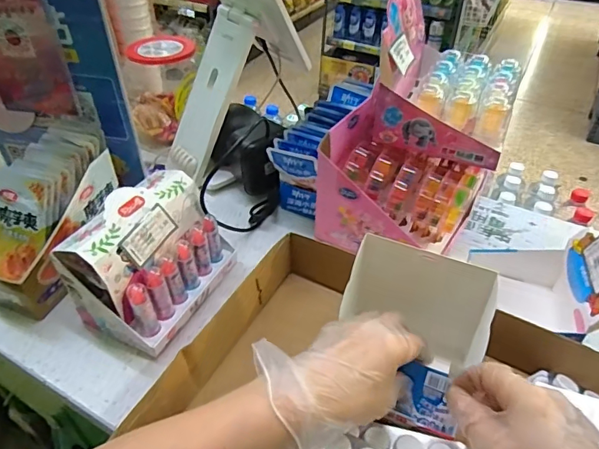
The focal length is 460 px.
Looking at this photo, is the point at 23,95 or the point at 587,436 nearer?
the point at 587,436

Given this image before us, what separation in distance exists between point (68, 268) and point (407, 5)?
1.496ft

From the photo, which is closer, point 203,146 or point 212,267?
point 212,267

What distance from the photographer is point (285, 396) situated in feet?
1.053

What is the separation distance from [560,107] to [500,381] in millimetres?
2609

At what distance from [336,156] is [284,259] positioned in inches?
5.18

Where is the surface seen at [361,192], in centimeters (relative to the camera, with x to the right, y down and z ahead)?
(7.0, -3.8, 51.6)

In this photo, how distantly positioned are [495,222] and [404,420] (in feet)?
1.093

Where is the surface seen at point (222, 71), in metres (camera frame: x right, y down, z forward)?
(-0.108, -0.217, 0.631)

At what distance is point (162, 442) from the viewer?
30.3cm

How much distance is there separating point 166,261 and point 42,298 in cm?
14.8

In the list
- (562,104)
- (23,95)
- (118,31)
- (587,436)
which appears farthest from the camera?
(562,104)

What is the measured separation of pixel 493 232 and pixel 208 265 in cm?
37.6

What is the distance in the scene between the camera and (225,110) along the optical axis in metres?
0.643

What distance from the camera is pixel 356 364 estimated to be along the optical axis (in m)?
0.344

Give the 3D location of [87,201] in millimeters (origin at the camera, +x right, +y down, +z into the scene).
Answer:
(-241, -28, 522)

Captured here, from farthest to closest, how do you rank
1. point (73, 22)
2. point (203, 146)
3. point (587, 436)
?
point (203, 146) → point (73, 22) → point (587, 436)

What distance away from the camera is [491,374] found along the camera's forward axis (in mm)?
336

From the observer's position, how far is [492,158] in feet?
1.587

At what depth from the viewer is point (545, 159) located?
211.0 centimetres

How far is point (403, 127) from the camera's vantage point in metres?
0.504

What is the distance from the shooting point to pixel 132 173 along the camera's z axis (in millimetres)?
601
